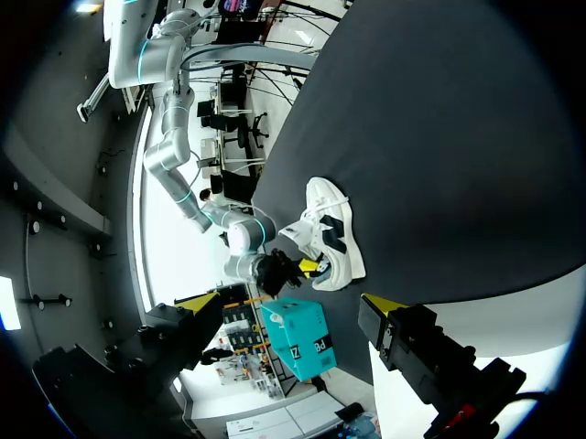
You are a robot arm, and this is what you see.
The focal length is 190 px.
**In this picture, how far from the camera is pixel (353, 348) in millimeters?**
~494 mm.

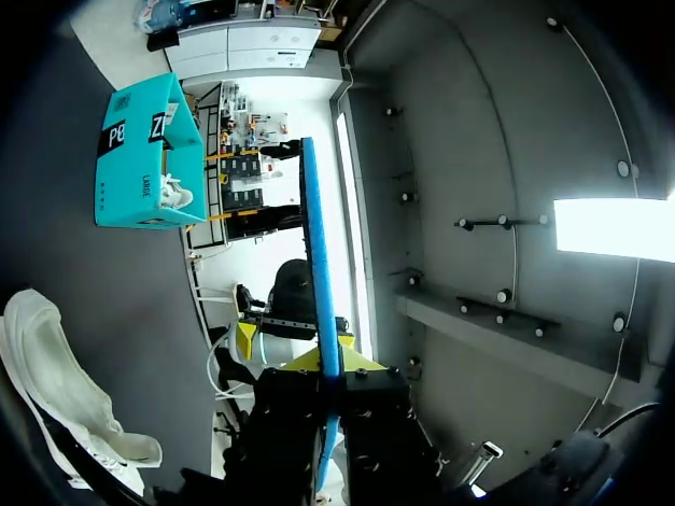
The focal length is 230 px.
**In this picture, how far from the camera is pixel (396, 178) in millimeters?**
~3364 mm.

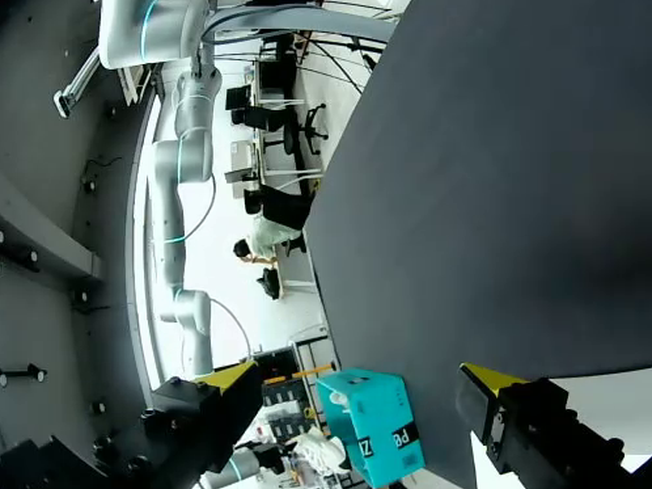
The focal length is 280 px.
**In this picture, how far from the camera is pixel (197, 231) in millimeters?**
~3495 mm.

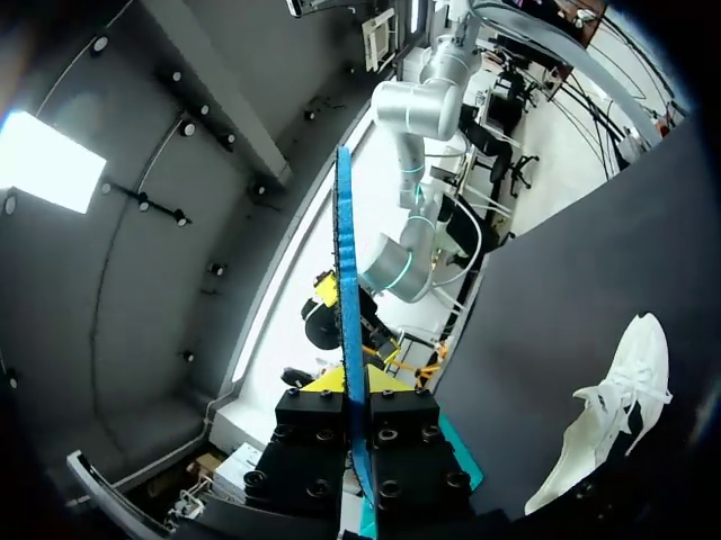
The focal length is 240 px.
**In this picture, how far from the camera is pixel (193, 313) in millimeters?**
~2681 mm.

